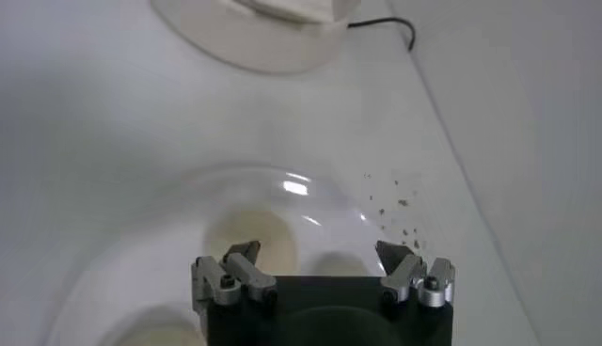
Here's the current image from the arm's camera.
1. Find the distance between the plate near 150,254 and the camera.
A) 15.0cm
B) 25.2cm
B) 25.2cm
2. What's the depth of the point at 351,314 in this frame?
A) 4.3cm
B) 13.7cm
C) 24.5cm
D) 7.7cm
B) 13.7cm
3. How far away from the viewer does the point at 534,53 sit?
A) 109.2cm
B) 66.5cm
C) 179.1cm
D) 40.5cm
D) 40.5cm
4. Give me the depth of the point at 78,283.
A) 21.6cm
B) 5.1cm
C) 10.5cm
A) 21.6cm
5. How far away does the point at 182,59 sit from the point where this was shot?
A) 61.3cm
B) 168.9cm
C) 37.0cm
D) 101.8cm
C) 37.0cm
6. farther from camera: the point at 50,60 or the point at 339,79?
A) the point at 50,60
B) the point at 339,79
B) the point at 339,79
